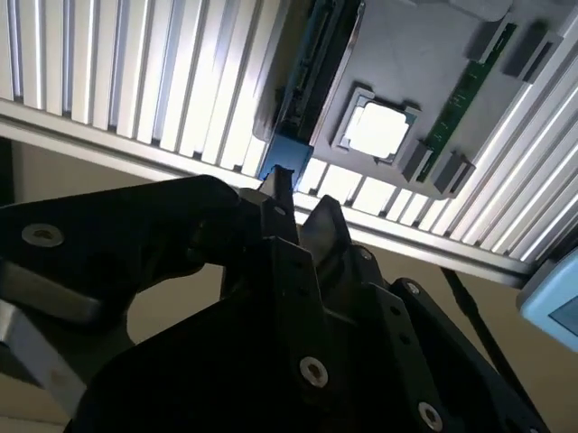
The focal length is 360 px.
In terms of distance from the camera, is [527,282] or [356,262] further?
[527,282]

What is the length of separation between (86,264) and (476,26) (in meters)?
0.315

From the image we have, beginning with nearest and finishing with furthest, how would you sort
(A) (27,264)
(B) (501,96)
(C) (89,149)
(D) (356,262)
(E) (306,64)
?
1. (A) (27,264)
2. (D) (356,262)
3. (E) (306,64)
4. (B) (501,96)
5. (C) (89,149)

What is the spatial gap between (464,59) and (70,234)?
1.016 feet

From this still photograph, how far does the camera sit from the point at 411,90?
29.9 centimetres

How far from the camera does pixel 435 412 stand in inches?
2.70

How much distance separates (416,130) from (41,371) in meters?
0.318

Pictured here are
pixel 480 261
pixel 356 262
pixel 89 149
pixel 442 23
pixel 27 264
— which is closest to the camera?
pixel 27 264

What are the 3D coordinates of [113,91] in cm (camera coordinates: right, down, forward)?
(-15.3, -10.9, 31.3)

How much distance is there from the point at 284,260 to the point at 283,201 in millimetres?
43

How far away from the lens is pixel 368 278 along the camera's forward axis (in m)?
0.112

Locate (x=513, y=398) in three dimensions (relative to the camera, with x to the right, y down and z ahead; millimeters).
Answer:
(55, 44, 85)

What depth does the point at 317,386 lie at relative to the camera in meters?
0.063

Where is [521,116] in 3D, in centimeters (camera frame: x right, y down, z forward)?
(20.8, -8.7, 31.5)

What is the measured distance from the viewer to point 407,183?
1.138 ft

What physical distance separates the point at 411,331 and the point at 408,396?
0.022 metres

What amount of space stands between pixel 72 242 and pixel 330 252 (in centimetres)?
8.2

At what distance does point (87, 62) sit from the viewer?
0.299m

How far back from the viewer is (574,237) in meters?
0.382

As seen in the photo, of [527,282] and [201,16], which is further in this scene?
[527,282]

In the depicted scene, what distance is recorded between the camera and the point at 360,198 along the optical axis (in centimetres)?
36.6

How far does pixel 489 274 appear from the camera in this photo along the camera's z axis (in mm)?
415

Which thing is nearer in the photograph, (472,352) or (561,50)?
(472,352)
